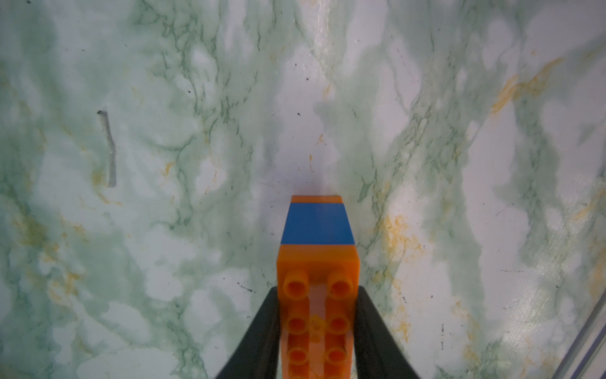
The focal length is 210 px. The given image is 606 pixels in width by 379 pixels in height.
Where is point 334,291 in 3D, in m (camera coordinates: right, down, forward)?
(0.008, 0.039, 0.078)

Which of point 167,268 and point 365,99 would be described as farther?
point 167,268

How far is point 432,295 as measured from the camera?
6.25 inches

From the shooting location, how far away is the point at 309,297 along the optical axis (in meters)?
0.080

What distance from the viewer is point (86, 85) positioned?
108 millimetres

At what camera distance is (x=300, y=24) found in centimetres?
10.5

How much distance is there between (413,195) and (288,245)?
0.298 ft

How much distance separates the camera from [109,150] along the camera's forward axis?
0.118 metres

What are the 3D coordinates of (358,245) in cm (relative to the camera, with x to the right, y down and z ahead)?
(3.1, 4.2, 14.3)

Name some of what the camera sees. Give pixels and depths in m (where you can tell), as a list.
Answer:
- long orange brick (316, 263): 0.076 m
- blue brick (317, 223)
- small grey scrap (112, 164): 0.120 m

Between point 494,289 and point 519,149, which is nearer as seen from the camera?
point 519,149

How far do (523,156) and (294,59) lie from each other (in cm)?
14.8

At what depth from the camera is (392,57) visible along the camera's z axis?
111mm

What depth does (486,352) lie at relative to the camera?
7.08 inches

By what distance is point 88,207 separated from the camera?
0.416 ft

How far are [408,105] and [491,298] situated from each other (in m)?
0.157

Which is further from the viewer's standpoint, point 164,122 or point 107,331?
point 107,331

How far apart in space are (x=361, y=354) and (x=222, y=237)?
0.325 ft
